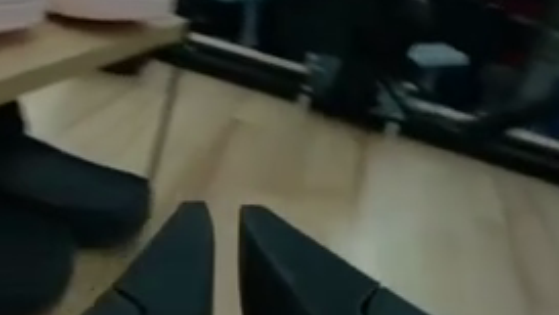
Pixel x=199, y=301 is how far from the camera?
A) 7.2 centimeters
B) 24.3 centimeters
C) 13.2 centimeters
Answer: A
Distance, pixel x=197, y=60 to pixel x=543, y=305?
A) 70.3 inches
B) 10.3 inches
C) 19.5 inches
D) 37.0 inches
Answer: C
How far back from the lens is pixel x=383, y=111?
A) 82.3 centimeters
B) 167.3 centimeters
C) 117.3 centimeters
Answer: A
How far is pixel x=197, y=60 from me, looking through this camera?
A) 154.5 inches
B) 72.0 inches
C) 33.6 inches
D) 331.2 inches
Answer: C
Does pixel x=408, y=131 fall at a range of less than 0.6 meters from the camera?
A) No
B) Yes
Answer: A
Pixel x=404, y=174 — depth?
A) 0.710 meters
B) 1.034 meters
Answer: A
